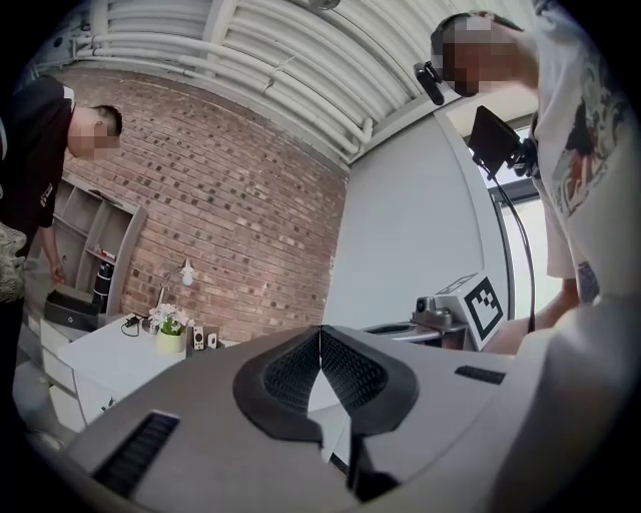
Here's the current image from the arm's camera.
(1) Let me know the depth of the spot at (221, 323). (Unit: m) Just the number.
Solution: 0.787
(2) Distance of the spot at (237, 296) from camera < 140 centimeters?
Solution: yep
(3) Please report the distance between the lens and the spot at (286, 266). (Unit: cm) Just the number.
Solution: 108.6
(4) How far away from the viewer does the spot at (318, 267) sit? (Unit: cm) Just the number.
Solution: 124.6
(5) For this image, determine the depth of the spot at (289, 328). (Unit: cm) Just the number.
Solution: 103.5
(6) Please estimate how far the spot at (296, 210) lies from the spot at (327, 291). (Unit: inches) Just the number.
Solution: 28.0
